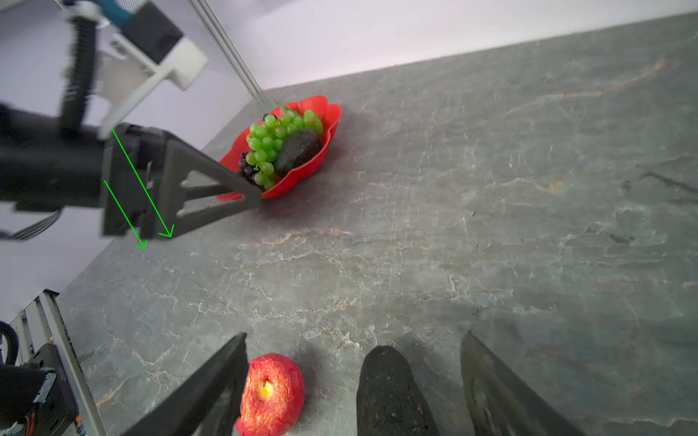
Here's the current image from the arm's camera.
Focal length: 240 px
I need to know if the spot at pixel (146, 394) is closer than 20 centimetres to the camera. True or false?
False
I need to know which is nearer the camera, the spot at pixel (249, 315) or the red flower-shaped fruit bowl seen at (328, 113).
The spot at pixel (249, 315)
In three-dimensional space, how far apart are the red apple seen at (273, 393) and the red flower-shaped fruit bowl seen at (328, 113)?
38.9 centimetres
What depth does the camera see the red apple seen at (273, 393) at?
18.6 centimetres
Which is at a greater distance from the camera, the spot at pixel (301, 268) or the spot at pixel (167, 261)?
The spot at pixel (167, 261)
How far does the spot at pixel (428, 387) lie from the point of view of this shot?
18.9 centimetres
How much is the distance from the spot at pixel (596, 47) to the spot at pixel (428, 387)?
46.6 centimetres
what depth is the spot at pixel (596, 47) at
33.8 centimetres
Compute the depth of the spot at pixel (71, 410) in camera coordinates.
31.0 centimetres
